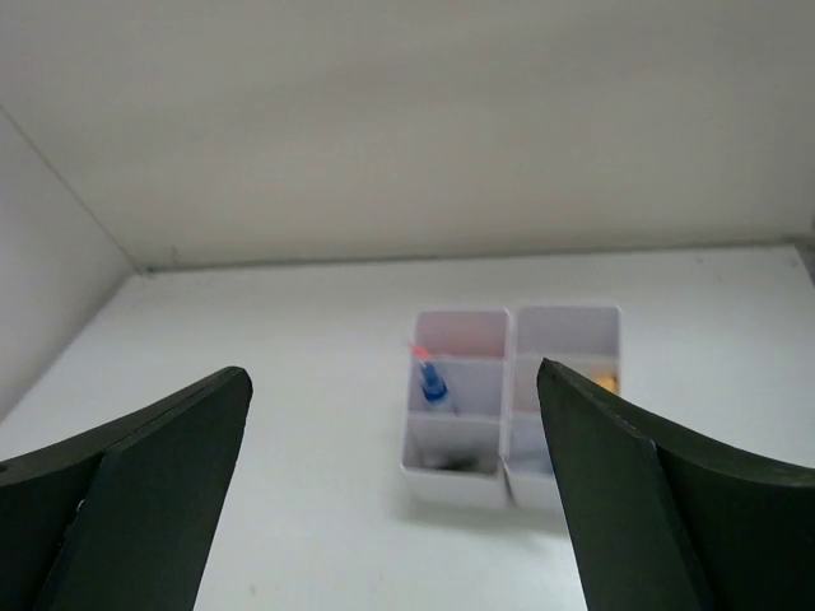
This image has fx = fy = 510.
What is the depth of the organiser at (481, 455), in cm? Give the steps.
True size ~ 18.2 cm
Opposite edges: (511, 315), (511, 505)
Size in pixels = 505 - 315 = 190 px
Distance = focal length * true size / size in pixels = 510 * 18.2 / 190 = 48.9 cm
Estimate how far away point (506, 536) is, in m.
0.454
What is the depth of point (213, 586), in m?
0.481
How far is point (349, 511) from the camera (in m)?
0.505
